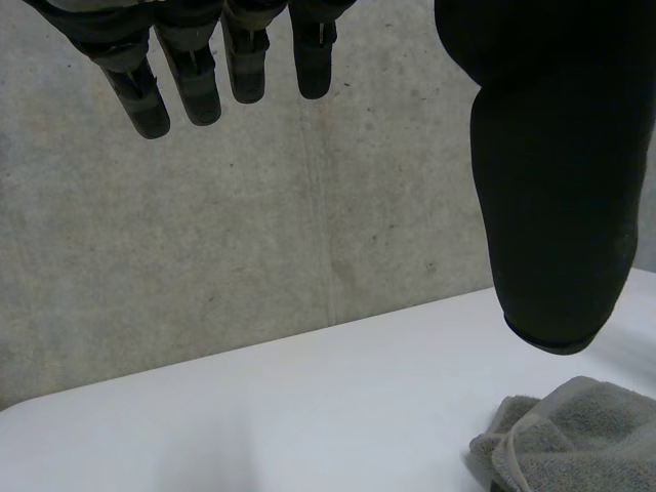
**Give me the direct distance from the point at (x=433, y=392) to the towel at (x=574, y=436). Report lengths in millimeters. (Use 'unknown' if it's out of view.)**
186 mm

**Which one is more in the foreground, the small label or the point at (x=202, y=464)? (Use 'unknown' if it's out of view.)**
unknown

